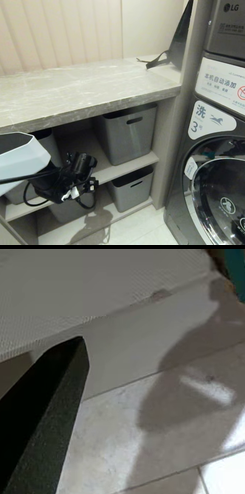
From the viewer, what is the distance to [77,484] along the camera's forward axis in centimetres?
74.7

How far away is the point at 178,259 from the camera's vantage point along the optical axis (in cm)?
24.6

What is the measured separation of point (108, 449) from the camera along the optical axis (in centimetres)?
72.8

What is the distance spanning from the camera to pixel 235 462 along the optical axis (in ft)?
2.201

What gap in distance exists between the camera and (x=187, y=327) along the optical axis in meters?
0.650

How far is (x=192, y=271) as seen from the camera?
0.245 m

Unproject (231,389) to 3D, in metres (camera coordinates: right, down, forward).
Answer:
(0.155, 0.026, 0.667)

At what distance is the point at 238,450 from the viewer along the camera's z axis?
2.193 feet

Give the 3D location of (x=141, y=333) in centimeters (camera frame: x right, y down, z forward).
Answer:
(2.8, -5.2, 66.6)

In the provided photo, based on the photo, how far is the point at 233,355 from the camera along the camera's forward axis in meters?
0.661

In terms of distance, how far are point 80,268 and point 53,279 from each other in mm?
16

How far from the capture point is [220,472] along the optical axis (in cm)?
67.9

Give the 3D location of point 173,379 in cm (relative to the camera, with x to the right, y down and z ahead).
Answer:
(7.5, 1.2, 69.1)

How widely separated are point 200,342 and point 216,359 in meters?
0.036

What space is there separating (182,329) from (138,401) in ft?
0.427
